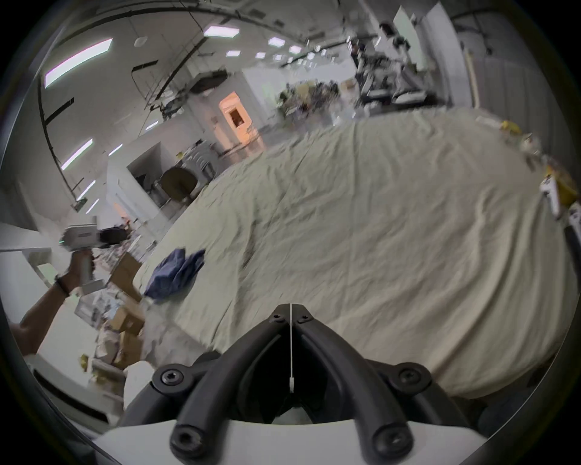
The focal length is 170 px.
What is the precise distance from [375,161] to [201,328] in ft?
2.01

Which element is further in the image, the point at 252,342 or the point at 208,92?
the point at 208,92

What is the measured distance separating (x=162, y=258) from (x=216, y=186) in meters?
0.58

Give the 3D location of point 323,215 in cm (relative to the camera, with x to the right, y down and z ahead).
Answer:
(7.2, -3.7, 37.6)

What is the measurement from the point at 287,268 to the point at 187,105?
362.57 inches

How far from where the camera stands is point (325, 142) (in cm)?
72.4

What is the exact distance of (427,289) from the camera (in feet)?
0.58

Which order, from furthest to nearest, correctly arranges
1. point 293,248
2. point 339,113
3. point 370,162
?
1. point 339,113
2. point 370,162
3. point 293,248

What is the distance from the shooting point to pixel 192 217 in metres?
0.85

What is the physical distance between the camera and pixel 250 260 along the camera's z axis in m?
0.38

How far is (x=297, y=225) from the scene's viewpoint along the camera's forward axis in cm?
39.0

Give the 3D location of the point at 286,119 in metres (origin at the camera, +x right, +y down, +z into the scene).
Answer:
(-0.167, -4.074, 5.353)

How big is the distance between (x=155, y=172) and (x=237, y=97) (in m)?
4.72

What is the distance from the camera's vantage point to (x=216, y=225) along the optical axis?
60.2cm

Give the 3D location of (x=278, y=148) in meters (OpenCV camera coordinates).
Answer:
(-0.079, -0.532, 1.008)

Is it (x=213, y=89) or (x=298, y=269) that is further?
(x=213, y=89)

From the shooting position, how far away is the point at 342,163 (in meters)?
0.50

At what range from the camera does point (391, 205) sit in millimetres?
306

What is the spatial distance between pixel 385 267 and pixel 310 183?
0.34m

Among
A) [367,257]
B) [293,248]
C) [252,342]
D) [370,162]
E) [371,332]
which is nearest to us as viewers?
[252,342]

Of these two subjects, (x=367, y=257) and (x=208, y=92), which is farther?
(x=208, y=92)

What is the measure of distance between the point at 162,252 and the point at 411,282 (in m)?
1.00

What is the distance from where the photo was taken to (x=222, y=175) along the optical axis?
1.25 metres
